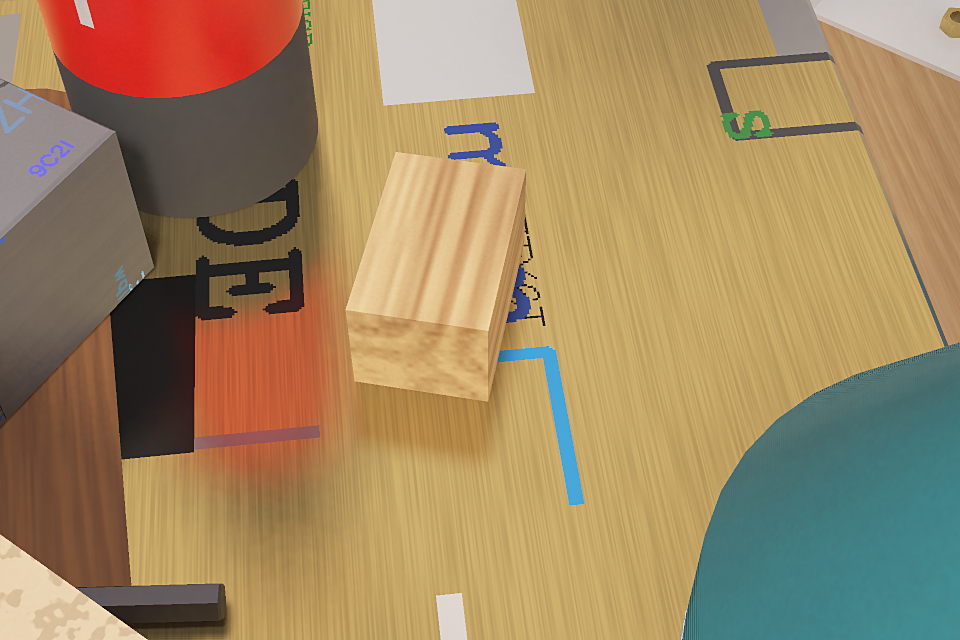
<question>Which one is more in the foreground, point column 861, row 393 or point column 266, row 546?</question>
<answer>point column 861, row 393</answer>
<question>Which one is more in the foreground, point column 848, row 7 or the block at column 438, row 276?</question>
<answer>the block at column 438, row 276</answer>
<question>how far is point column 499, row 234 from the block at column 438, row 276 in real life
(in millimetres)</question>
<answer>about 18 millimetres</answer>
